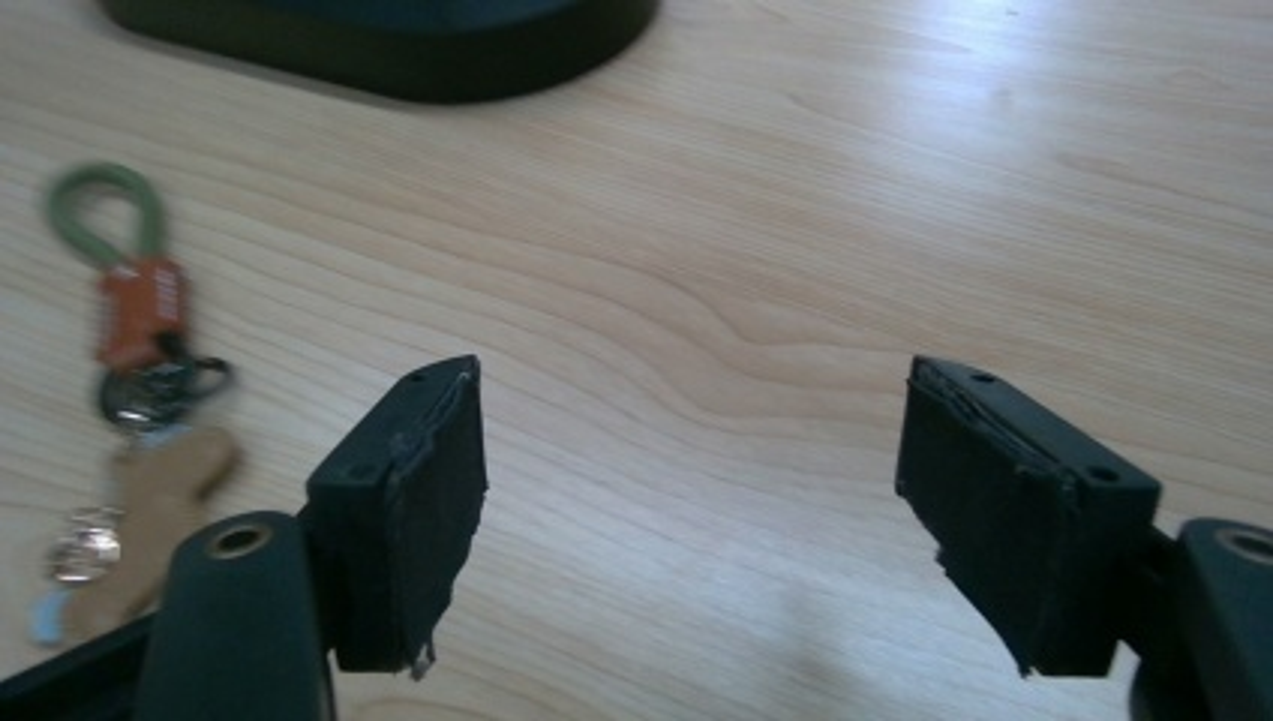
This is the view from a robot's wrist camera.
Splitting the image down the middle, would the right piece hold more or less of the tag located at (142, 286) than the left piece? Less
Taking x to grow rightward, would the offset dx = x_object - x_centre for the keychain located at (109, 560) be negative or positive? Negative
Would cropping away the left half of this picture keep the keychain in view? No
